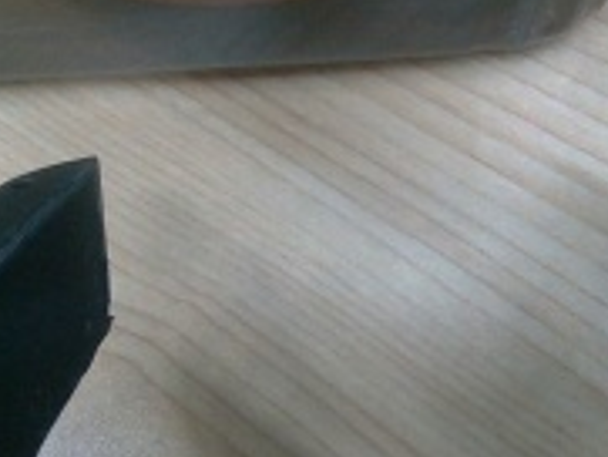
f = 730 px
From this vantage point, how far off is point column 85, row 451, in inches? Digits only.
4.5
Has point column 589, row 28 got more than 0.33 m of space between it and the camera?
No
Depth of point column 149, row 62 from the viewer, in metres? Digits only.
0.138
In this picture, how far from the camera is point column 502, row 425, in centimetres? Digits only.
11.3
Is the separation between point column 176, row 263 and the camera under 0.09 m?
No
